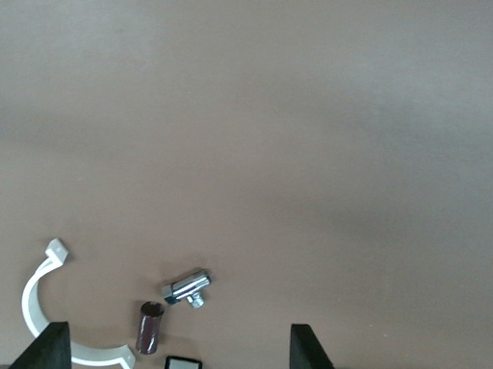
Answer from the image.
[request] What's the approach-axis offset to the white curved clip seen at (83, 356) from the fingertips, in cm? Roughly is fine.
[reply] 31 centimeters
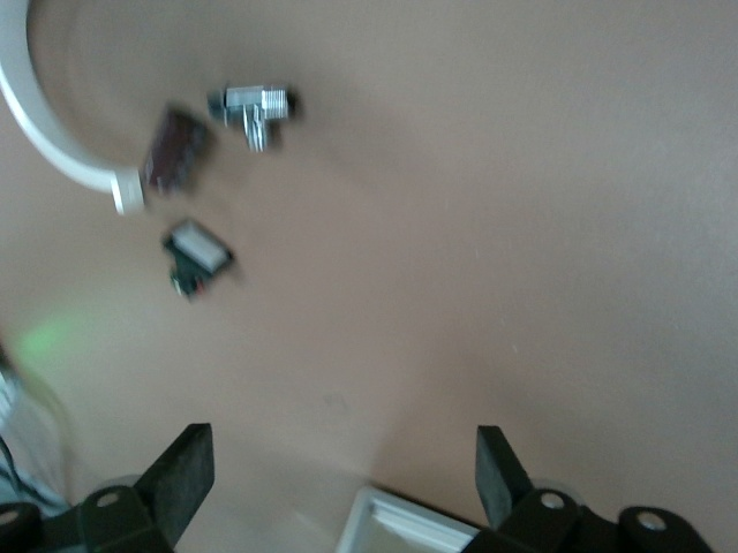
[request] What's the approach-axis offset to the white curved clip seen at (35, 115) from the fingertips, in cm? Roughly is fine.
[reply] 20 centimeters
